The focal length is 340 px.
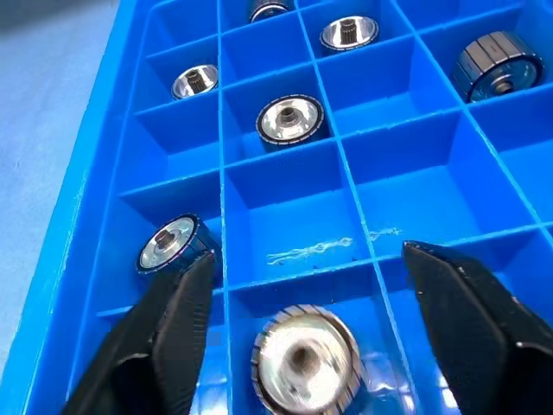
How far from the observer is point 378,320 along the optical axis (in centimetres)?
13.3

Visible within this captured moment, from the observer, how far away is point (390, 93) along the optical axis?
0.200 meters

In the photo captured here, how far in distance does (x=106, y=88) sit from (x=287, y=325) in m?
0.159

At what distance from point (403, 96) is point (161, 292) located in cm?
17.9

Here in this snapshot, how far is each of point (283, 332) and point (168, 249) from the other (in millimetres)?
63

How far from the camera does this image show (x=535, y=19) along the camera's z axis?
162 mm

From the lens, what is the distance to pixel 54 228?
5.18 inches

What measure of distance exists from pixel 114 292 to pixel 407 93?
0.609 feet

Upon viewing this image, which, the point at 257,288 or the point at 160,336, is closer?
the point at 160,336

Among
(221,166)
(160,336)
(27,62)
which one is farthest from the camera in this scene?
(27,62)

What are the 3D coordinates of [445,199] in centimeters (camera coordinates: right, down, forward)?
(7.8, -0.5, 15.8)

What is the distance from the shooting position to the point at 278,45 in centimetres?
23.2

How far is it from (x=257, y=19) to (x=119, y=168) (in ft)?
0.503

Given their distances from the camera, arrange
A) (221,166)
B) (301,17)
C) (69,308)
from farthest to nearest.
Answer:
(301,17) > (221,166) > (69,308)

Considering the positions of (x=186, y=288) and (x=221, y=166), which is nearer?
(x=186, y=288)

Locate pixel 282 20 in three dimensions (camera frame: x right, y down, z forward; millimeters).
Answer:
(4, -123, 221)

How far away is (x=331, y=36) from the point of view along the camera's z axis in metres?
0.215

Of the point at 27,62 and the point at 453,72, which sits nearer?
the point at 453,72

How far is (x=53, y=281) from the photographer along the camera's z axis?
11.8 centimetres

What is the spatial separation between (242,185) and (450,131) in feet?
0.320

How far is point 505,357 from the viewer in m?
0.063

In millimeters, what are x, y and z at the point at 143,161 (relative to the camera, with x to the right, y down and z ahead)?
(-75, -27, 191)

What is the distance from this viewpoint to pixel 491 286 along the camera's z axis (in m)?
0.073
